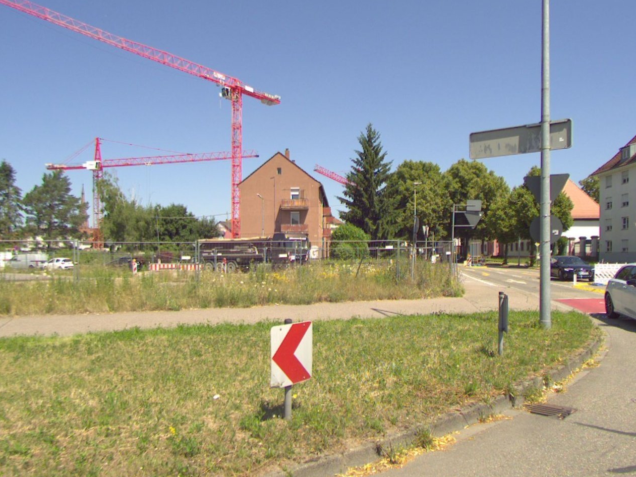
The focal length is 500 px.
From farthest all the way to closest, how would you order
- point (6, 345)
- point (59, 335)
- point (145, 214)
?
1. point (145, 214)
2. point (59, 335)
3. point (6, 345)

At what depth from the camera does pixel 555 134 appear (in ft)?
32.5

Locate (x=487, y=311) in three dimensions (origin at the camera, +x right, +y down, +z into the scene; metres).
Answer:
(4.04, 1.69, 12.06)

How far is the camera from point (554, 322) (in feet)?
33.6

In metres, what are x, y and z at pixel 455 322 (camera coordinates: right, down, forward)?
(2.75, 1.64, 10.15)

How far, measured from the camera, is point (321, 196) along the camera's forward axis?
191 ft

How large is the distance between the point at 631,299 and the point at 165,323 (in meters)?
10.8

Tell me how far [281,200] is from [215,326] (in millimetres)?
49153

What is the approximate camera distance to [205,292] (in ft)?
47.5

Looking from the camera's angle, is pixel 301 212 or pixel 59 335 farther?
pixel 301 212

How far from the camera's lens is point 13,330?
10.3m

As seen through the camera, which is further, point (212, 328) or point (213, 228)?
point (213, 228)

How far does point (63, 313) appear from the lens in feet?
41.8

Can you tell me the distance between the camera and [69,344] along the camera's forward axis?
8197 millimetres

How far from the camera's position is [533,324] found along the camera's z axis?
32.8 ft

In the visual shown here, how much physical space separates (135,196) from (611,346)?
7296 centimetres

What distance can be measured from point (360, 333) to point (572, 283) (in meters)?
20.0

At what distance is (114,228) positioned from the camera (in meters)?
68.8

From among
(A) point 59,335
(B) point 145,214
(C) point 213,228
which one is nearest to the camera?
(A) point 59,335

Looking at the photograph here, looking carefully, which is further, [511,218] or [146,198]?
[146,198]

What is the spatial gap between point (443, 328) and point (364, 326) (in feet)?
4.69

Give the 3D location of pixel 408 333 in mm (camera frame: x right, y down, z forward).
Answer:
(1594, 1611, 8895)

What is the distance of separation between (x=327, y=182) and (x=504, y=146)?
1893 inches
